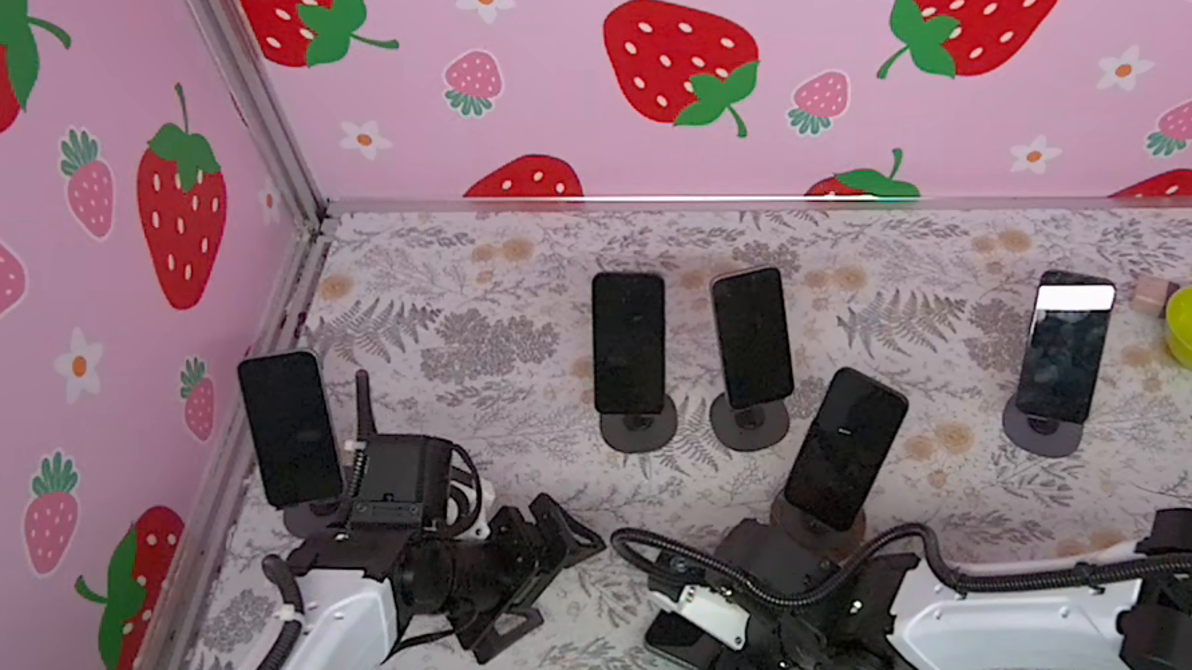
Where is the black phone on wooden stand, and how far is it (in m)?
(834, 466), 1.022 m
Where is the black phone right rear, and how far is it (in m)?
(1069, 321), 0.962 m
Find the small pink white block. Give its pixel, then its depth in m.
(1149, 292), 1.120 m
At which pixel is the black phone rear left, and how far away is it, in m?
(630, 329), 0.952 m
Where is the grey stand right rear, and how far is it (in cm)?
(1045, 437), 102.2 cm
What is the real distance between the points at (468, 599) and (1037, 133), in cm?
86.0
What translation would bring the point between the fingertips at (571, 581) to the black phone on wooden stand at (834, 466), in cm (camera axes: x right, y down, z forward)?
24.8, -7.1, 17.0
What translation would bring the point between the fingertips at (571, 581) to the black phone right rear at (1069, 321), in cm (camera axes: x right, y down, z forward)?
47.3, -22.4, 11.1
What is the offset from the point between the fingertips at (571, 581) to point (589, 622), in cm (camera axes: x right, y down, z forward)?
0.9, 5.2, 4.8
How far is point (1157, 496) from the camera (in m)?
0.981
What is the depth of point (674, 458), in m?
1.007
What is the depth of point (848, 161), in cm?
122.3
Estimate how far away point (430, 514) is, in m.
0.709
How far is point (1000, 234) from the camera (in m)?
1.214
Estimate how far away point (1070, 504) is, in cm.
97.4
